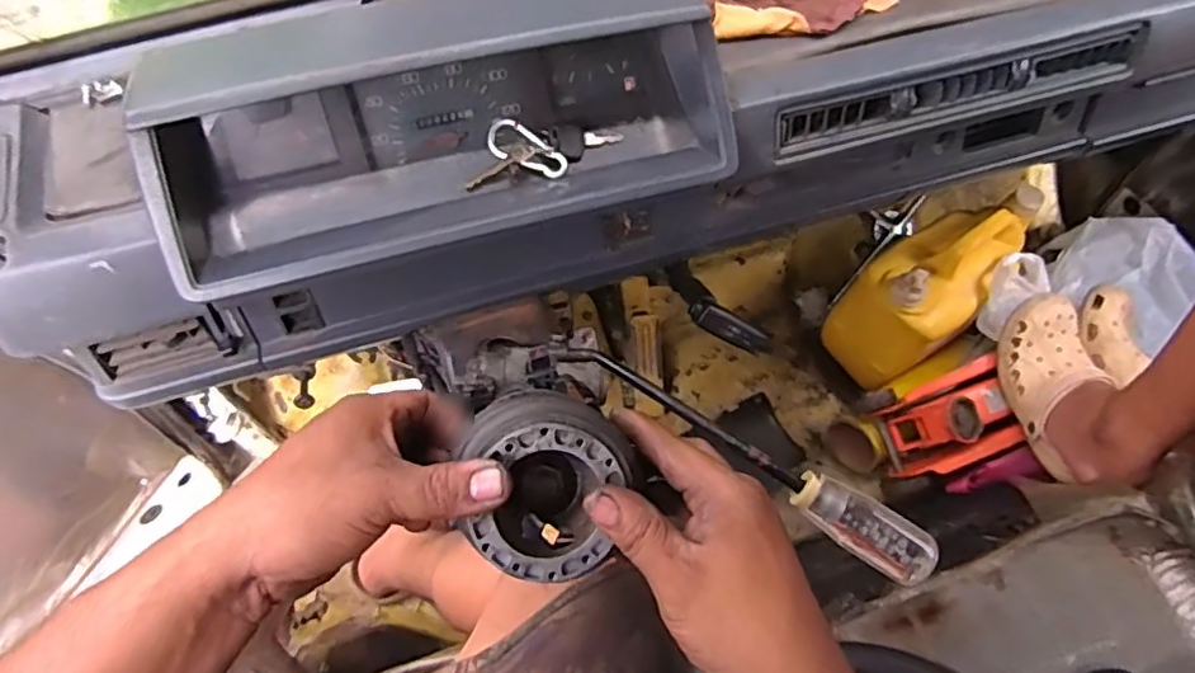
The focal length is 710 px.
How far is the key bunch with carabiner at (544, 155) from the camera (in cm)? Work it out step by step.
Edges: (464, 188), (623, 136)
Real size ≈ 12.1 cm
Size in pixels = sqrt((623 - 464)^2 + (188 - 136)^2) = 167 px
Depth = focal length * real size / size in pixels = 710 * 12.1 / 167 = 51.4 cm
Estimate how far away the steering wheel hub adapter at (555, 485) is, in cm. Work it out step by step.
Edges: (549, 390), (549, 583)
Real size ≈ 10.4 cm
Size in pixels = 583 - 390 = 193 px
Depth = focal length * real size / size in pixels = 710 * 10.4 / 193 = 38.3 cm
